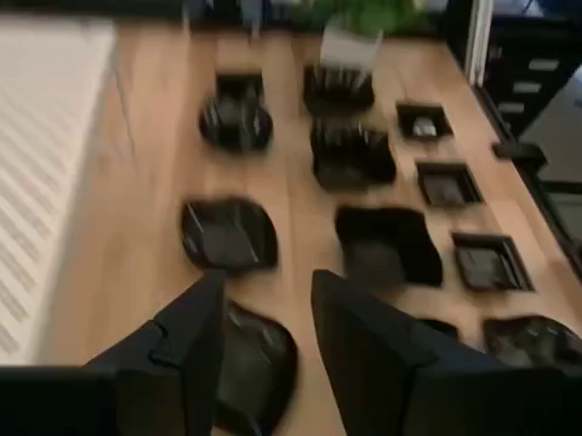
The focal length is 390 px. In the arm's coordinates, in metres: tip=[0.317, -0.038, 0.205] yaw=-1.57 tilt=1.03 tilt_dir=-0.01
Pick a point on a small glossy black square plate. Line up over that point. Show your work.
Small glossy black square plate: pixel (490, 264)
Going straight down, the gripper lands: below the image
Error right in the image ~ 0.235 m
Error up in the image ~ 0.150 m
Image right, in the arm's axes = (cos(yaw), sin(yaw)) = (cos(-1.57), sin(-1.57)) = (0.001, -1.000)
Image up, in the arm's axes = (-sin(yaw), cos(yaw)) = (1.000, 0.001)
Move = error right * image right + error up * image up = 0.235 * (0.001, -1.000) + 0.150 * (1.000, 0.001) = (0.150, -0.235) m
New position = tip + move = (0.317, -0.038) + (0.150, -0.235) = (0.467, -0.273) m
Distance to move = sqrt(0.150**2 + (-0.235)**2) = 0.279 m
Lined up already (within 0.02 m)? 0.279 >= 0.02, so no
